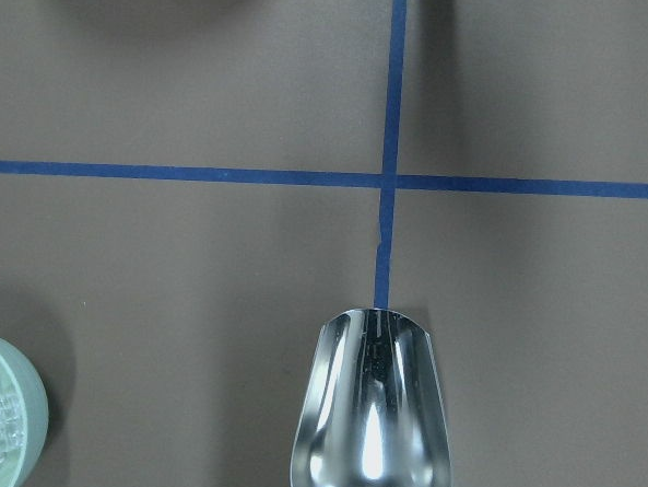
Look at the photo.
Could you estimate how far the point at column 633, row 455 is from the camera? Measure in centimeters. 32.6 cm
please estimate depth for the point at column 8, row 436
Measure in centimeters. 36.2 cm
Camera distance of the point at column 324, row 460? Measure in centimeters. 31.2 cm
Looking at this photo, what's the depth of the point at column 393, row 227? Measure in centimeters. 35.5 cm
Please compute the straight-line distance between the point at column 484, row 427 and the point at column 458, row 431. Measure in centimeters. 1.7 cm
From where this photo was taken, how far away is the point at column 458, row 431? Measure in centimeters. 34.0 cm
